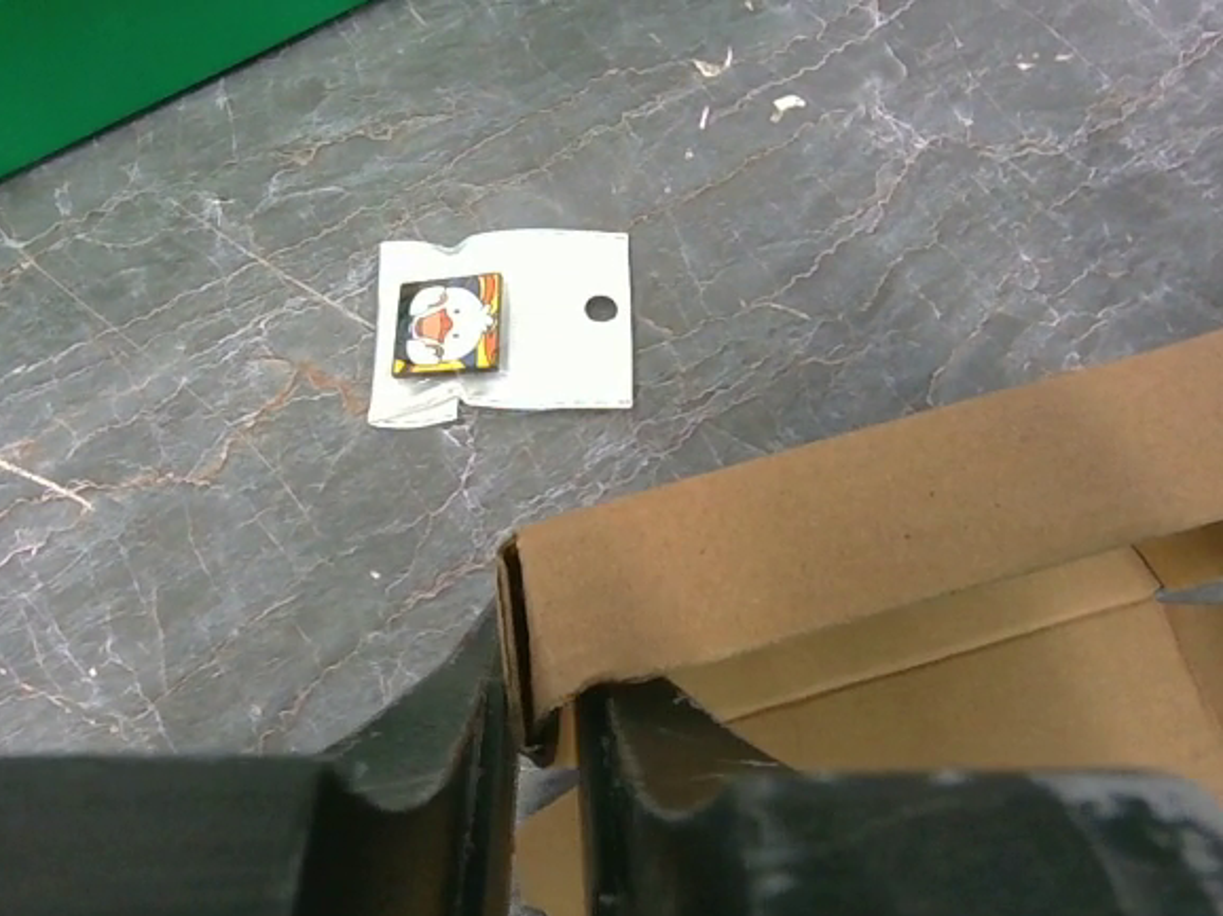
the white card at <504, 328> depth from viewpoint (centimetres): 20.1
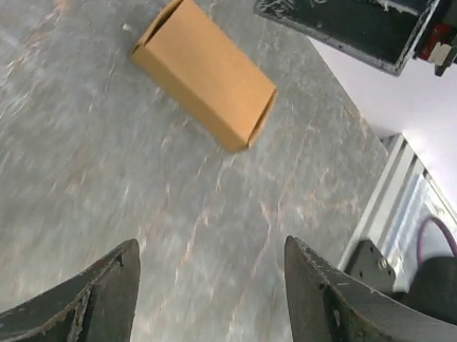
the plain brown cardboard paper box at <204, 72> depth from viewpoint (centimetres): 37.5
